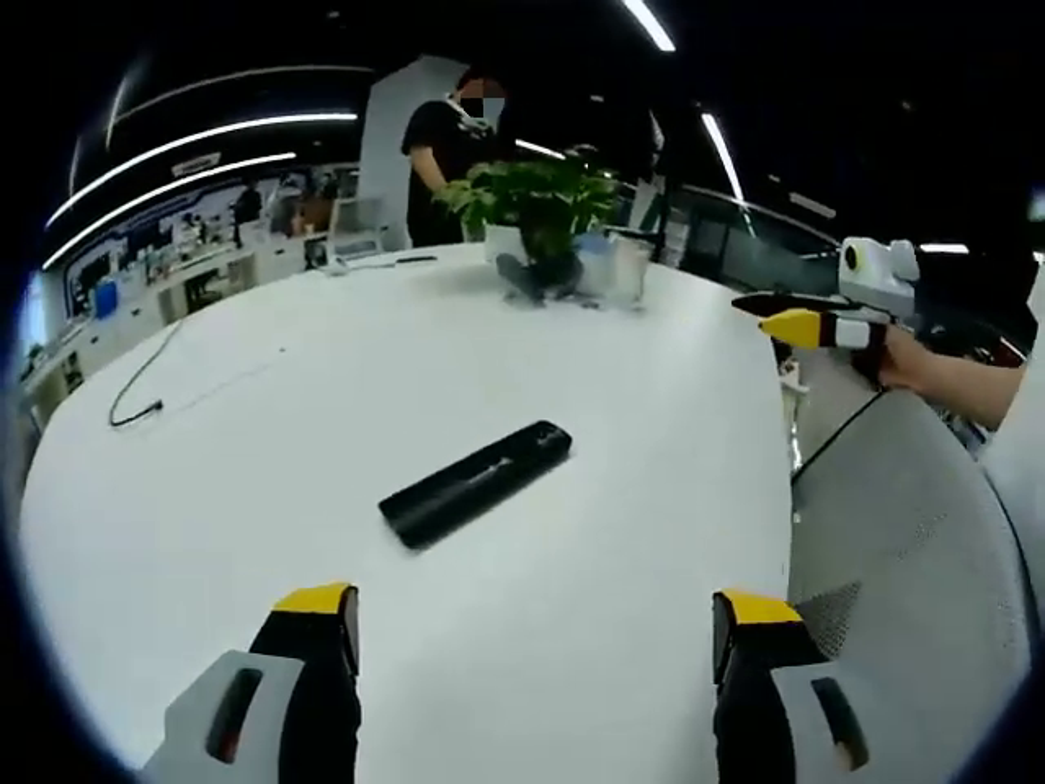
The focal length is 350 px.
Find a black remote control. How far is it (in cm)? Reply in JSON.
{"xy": [422, 513], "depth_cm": 19.1}
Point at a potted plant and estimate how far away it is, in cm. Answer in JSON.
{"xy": [534, 204], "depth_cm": 55.3}
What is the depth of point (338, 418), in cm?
27.2
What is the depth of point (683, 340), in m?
0.550
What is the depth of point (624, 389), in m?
0.375
